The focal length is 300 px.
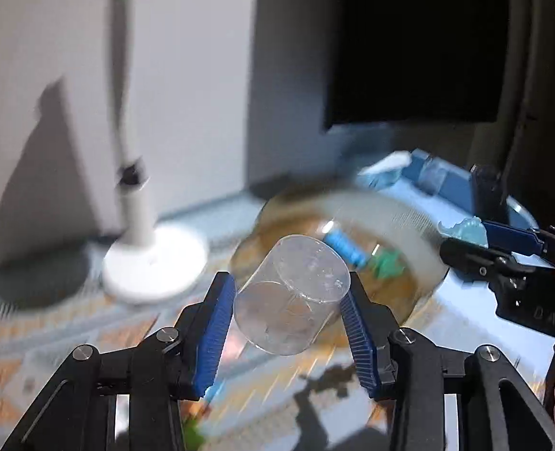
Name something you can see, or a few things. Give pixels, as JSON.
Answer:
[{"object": "clear plastic cup", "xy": [290, 299]}]

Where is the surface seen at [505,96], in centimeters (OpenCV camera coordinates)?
(123.1, -67.2, 111.9)

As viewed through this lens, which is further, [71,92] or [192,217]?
[192,217]

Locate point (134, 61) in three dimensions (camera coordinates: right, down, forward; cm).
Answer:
(-19.9, -22.0, 32.3)

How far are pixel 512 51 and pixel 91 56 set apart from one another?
69.73 inches

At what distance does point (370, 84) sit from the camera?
439 millimetres

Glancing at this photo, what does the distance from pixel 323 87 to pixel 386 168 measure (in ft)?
0.738

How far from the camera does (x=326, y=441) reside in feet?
0.716

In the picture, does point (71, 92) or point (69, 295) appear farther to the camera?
point (69, 295)

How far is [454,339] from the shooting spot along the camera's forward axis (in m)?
0.308

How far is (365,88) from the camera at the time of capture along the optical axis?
438 mm

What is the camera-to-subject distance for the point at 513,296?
0.338 feet

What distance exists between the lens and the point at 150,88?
0.359 meters

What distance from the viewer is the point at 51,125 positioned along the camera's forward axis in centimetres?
30.0

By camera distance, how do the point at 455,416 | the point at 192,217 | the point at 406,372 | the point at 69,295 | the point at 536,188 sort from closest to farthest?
the point at 406,372 → the point at 455,416 → the point at 69,295 → the point at 192,217 → the point at 536,188

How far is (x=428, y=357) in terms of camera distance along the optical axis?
65 mm

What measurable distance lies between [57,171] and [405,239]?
21.59 inches

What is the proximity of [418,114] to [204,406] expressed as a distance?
2.111 feet
